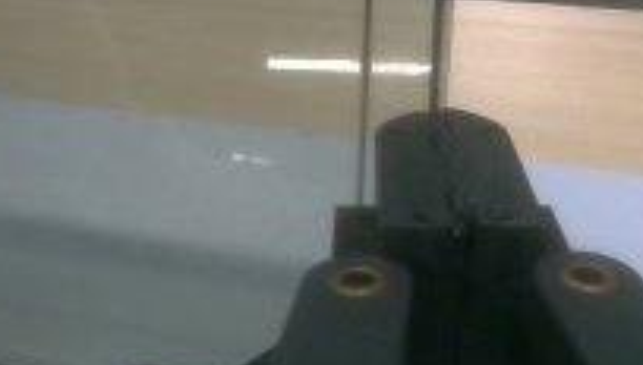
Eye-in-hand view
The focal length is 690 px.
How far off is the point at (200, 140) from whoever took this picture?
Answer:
The depth is 24 cm.
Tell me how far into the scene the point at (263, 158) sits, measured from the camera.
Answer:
Approximately 23 cm.
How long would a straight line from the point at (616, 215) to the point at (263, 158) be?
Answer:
Roughly 11 cm in a straight line.
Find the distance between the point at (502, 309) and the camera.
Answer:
8 cm or so.
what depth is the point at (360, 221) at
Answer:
9 cm, roughly.
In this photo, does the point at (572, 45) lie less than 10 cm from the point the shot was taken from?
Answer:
no
